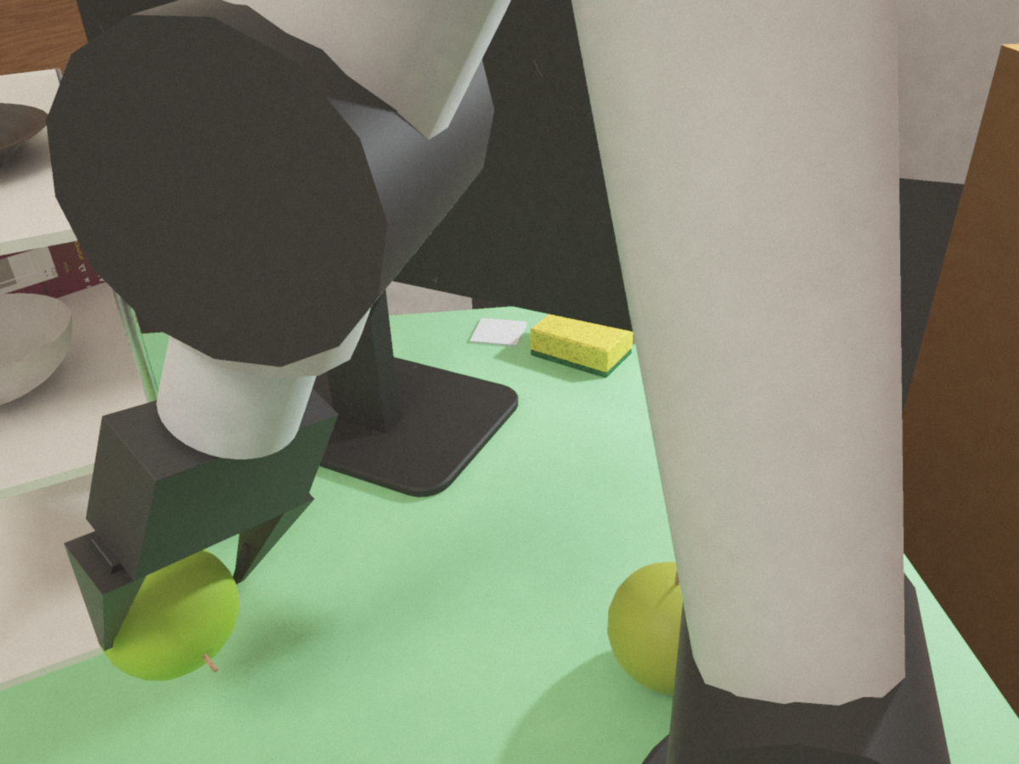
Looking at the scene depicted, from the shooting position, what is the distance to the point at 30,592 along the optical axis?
605 millimetres

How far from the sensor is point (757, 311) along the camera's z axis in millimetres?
230

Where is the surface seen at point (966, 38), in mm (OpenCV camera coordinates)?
(1894, -1422, 3531)

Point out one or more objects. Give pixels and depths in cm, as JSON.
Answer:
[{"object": "tile", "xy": [498, 332], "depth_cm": 90.9}]

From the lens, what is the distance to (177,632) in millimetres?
414

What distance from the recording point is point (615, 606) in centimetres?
51.6

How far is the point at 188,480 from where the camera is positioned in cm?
33.7

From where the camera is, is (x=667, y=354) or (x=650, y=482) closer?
(x=667, y=354)

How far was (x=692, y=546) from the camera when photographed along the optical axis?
0.296 meters

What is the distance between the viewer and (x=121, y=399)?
1.824 ft

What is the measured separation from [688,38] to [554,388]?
2.057 ft

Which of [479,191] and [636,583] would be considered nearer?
[636,583]

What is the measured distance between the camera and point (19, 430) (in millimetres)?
529

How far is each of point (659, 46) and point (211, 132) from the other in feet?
0.400

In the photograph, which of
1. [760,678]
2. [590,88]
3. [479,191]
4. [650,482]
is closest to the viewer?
[590,88]

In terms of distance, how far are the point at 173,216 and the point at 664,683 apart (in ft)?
1.246

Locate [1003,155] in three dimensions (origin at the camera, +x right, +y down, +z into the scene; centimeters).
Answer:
(51.2, -23.4, 88.4)

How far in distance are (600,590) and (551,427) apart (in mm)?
199
